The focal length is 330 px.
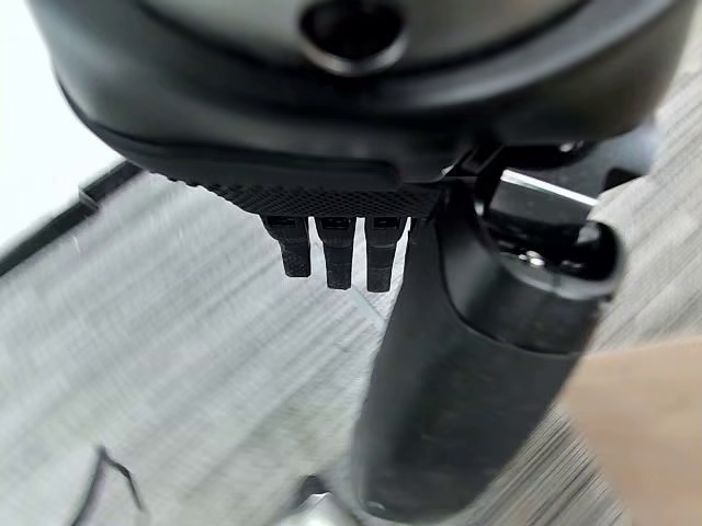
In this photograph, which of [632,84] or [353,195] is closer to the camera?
[632,84]

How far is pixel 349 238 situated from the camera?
0.418ft

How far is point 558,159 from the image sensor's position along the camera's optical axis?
0.185 ft

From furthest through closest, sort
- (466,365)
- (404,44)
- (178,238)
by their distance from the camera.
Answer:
1. (178,238)
2. (466,365)
3. (404,44)

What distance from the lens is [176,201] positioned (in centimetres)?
50.6

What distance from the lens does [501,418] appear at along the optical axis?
7.0cm

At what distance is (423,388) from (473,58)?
2.43 inches

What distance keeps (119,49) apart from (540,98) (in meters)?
0.057

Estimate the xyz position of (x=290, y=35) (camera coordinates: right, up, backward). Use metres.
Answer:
(-0.010, 0.030, -0.042)

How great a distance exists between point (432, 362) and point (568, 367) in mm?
25

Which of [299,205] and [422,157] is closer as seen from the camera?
[422,157]

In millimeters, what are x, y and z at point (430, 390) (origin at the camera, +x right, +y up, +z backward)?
(14, -25, -73)

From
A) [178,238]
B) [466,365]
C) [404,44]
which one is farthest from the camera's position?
[178,238]

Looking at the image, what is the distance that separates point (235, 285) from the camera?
47.9 centimetres

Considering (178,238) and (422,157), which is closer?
(422,157)

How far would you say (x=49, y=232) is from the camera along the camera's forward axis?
0.497 metres

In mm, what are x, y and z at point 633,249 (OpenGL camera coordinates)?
(392, 38, -491)

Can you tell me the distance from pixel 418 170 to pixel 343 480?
451 millimetres

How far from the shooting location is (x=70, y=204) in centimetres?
50.0

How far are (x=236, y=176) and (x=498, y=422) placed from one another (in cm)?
7.3

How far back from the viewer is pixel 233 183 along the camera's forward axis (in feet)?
0.222

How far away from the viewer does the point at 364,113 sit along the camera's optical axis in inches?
1.90

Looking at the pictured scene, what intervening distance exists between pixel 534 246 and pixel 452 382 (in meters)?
0.031
